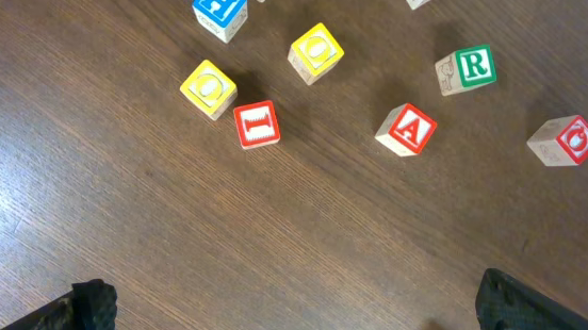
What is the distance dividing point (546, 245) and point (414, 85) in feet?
0.617

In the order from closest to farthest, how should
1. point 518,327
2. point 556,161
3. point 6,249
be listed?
point 518,327 < point 6,249 < point 556,161

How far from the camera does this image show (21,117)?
0.880 ft

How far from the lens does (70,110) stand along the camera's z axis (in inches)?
10.73

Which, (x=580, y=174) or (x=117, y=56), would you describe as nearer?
(x=117, y=56)

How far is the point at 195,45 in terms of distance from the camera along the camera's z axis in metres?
0.285

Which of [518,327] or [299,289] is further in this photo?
[299,289]

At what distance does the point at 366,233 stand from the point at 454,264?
0.084m

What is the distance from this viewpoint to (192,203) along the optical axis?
281 mm

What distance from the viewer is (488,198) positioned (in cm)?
30.8

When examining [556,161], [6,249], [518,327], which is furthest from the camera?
[556,161]

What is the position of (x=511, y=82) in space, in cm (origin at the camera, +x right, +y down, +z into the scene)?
(19.4, -7.4, 31.3)

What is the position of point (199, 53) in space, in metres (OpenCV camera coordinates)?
(-0.078, -0.091, 0.285)

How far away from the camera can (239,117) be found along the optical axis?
0.843ft

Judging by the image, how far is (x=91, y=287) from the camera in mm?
80

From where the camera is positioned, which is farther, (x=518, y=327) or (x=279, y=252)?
(x=279, y=252)

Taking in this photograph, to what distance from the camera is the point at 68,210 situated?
0.270 meters

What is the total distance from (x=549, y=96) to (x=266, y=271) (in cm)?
29.6

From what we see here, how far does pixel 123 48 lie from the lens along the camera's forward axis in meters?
0.278

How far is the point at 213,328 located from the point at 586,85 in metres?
0.395

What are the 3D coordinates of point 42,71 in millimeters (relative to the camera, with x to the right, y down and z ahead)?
(-201, -74, 271)

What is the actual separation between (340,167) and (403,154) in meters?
0.053

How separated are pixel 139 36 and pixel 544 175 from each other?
1.219 feet
